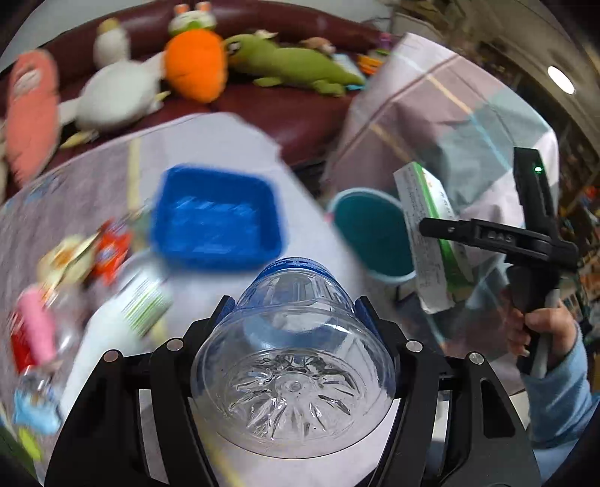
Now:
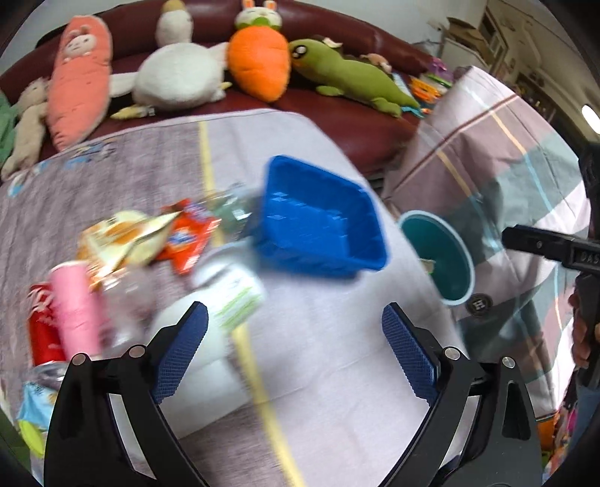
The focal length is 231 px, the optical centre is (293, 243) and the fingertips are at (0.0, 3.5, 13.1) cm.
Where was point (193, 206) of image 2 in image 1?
[116, 224]
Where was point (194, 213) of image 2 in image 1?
[115, 231]
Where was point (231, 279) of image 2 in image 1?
[135, 286]
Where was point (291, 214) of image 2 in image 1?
[192, 217]
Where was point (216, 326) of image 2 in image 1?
[126, 330]
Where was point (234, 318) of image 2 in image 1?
[141, 320]
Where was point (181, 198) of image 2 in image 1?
[110, 218]
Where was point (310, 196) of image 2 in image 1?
[215, 195]
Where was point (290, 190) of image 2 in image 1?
[194, 194]
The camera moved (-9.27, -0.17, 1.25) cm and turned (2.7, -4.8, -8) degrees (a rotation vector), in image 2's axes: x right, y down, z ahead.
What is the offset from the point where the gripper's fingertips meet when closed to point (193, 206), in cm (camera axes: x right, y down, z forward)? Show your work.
In image 1: (116, 224)
Lens distortion: too large to triangulate
Depth ≈ 23.2 cm
Right of the camera ≈ -10.9 cm
Down from the camera ≈ -4.0 cm
Offset = (right, down, depth) - fingertips = (-10.9, -4.0, 23.2) - (0.0, 3.5, 13.1) = (-10.9, -7.5, 10.1) cm
If I closed now, would that point be between the fingertips? no
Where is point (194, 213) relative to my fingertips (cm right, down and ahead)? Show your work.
In image 1: (115, 231)
Lens distortion: too large to triangulate
Depth ≈ 22.9 cm
Right of the camera ≈ -10.5 cm
Down from the camera ≈ -3.2 cm
Offset = (right, down, depth) - fingertips = (-10.5, -3.2, 22.9) - (0.0, 3.5, 13.1) = (-10.5, -6.7, 9.8) cm
If I closed now, would that point be between the fingertips? no
